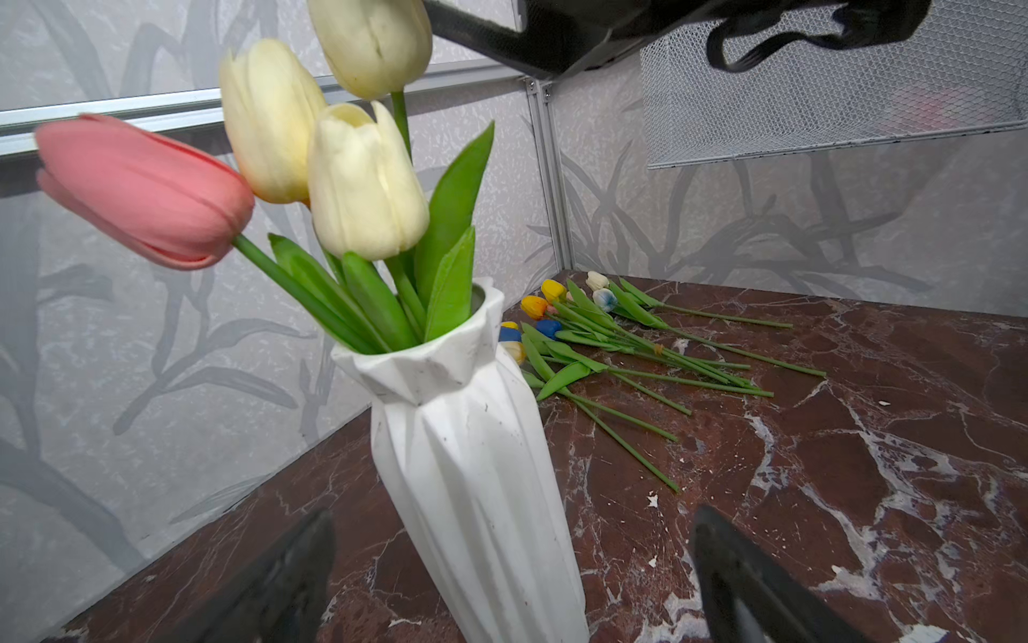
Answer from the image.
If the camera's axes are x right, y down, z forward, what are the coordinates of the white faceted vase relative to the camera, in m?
-0.021, 0.044, 0.140
